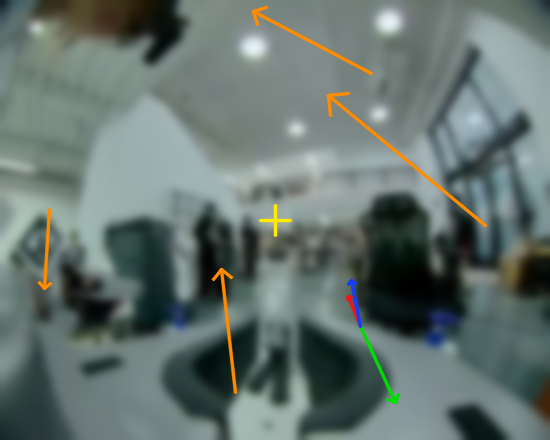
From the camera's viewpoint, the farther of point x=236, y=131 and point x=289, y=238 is point x=236, y=131.
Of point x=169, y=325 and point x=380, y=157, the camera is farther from point x=380, y=157.
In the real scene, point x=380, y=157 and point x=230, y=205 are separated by 575 centimetres, point to point.
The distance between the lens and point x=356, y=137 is 552 centimetres.
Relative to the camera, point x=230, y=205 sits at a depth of 425 centimetres.
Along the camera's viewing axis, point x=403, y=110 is 397 centimetres out.
